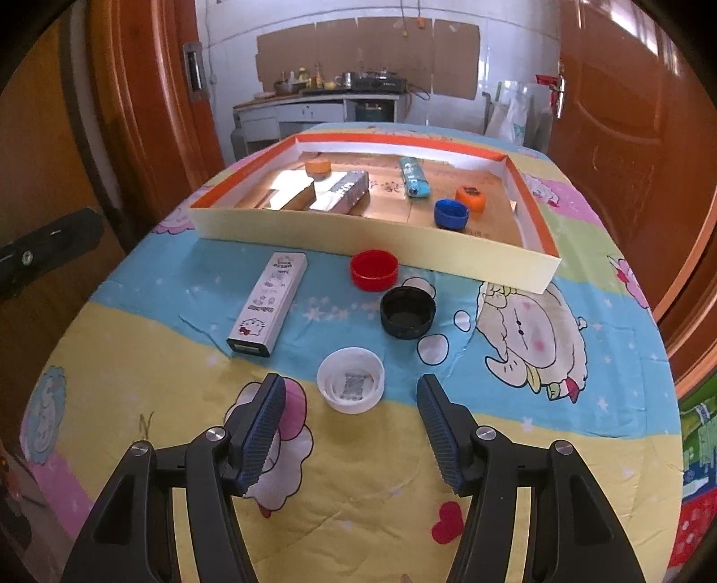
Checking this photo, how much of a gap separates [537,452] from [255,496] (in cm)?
11.1

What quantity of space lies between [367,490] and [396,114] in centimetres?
182.7

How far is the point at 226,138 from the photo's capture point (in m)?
2.235

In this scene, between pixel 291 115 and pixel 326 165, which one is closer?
pixel 326 165

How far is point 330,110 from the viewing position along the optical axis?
1.445m

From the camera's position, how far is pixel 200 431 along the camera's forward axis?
113 mm

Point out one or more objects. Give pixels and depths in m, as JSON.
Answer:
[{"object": "white cap", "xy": [350, 385], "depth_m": 0.129}, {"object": "table", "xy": [134, 403], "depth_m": 0.119}, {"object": "tray", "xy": [358, 231], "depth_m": 0.176}]

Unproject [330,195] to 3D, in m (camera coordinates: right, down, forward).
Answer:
(-0.020, -0.093, 0.216)

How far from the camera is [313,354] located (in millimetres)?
143

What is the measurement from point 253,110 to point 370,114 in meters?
0.847

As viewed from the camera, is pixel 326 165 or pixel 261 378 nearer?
pixel 261 378

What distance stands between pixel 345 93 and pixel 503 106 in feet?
3.133

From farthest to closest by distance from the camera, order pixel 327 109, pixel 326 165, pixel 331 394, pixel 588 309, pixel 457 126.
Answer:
1. pixel 457 126
2. pixel 327 109
3. pixel 326 165
4. pixel 588 309
5. pixel 331 394

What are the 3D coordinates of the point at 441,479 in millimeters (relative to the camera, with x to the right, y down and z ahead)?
(37, 73, 97)

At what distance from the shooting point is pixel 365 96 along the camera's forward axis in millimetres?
1299

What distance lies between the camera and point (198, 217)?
20.7 centimetres

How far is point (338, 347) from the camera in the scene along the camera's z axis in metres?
0.145

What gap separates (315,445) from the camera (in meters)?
0.110
